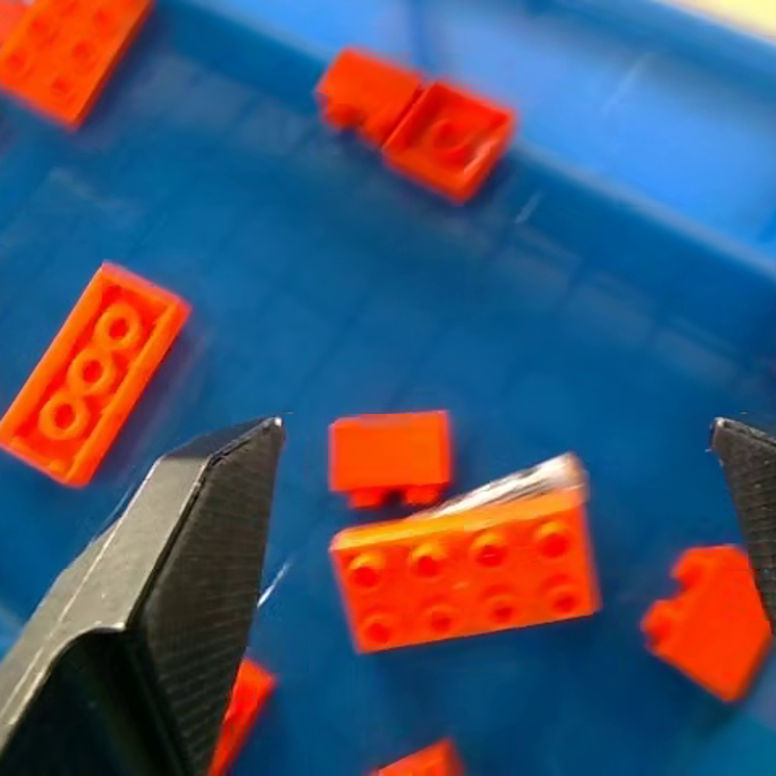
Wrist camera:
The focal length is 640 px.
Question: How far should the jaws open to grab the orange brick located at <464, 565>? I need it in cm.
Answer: 2.7

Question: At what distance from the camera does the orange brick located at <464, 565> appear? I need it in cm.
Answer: 14.6

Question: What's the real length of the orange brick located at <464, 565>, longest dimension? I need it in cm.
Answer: 5.8

